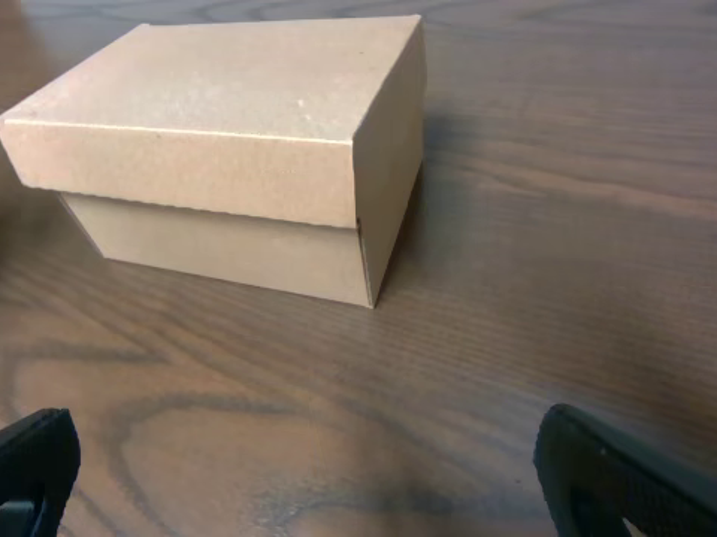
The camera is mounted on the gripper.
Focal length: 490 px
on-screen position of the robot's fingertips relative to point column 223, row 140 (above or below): below
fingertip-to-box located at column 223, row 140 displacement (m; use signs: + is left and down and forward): 0.033, -0.036, 0.128
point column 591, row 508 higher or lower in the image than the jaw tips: lower
